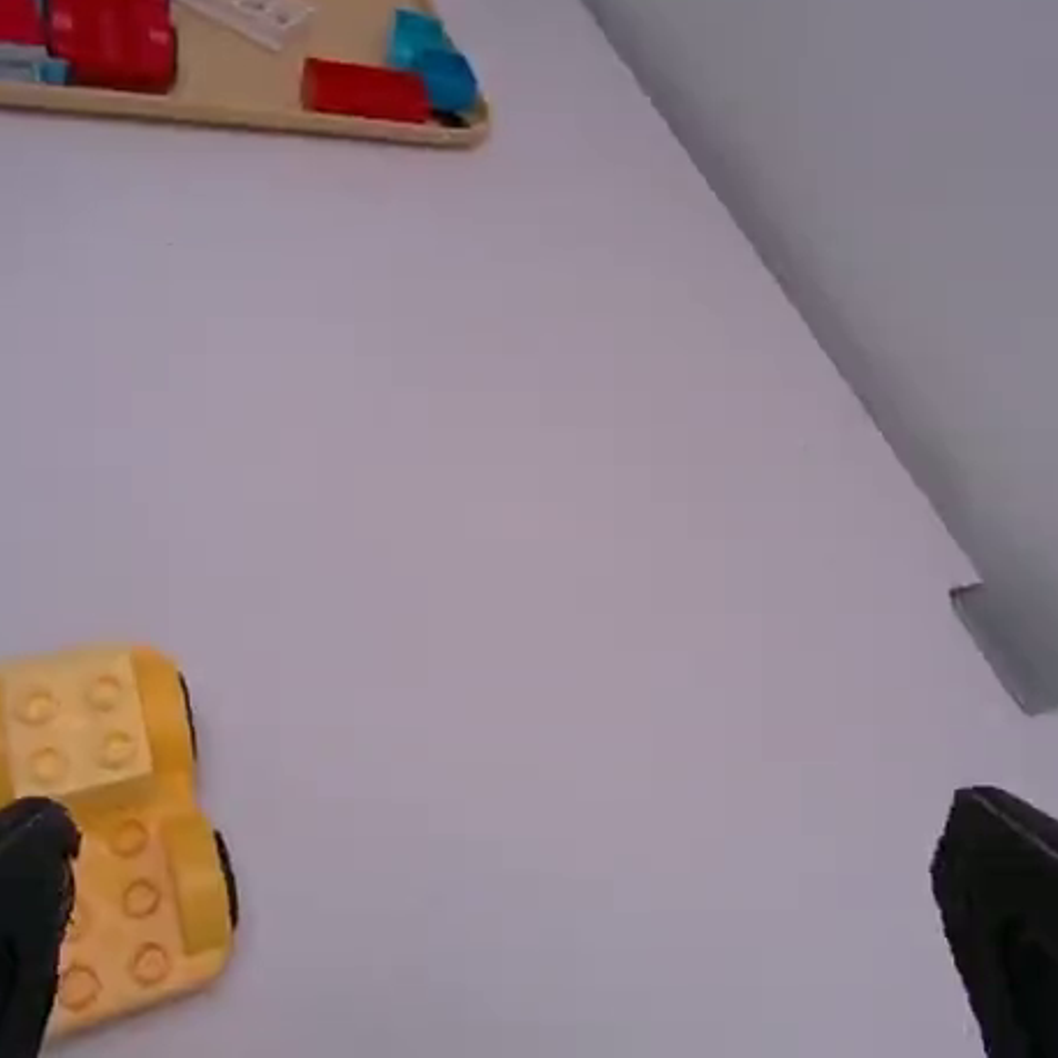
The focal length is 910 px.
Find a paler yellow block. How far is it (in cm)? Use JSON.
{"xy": [82, 728], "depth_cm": 23.2}
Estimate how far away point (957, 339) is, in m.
0.472
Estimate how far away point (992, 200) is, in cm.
44.8
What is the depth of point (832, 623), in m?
0.393
